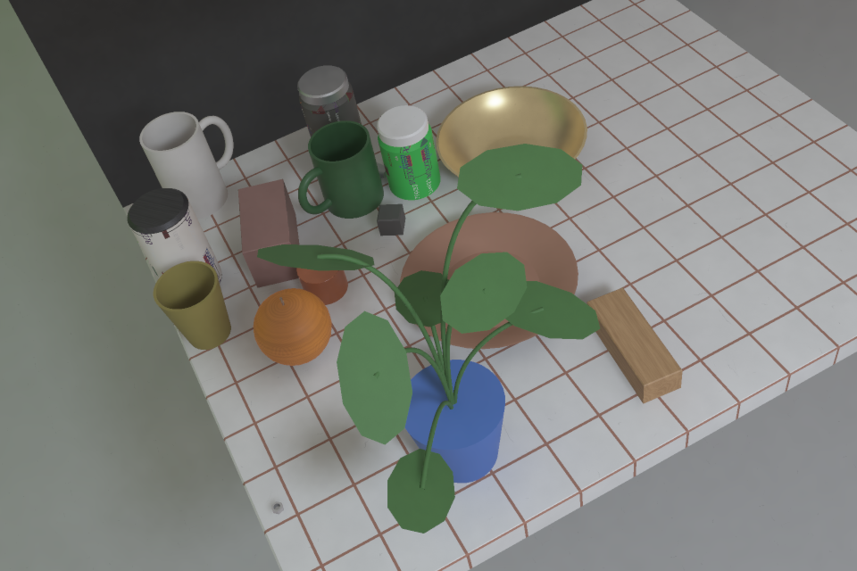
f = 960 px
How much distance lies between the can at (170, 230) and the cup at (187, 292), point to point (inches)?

2.9 in

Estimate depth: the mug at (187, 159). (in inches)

43.2 in

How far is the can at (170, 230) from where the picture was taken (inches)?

38.9 in

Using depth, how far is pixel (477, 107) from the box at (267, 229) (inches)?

12.2 in

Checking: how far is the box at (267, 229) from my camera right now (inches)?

41.2 in

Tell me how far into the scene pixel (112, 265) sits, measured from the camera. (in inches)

86.0 in

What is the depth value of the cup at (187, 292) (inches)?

40.4 in

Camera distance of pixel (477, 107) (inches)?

46.2 in

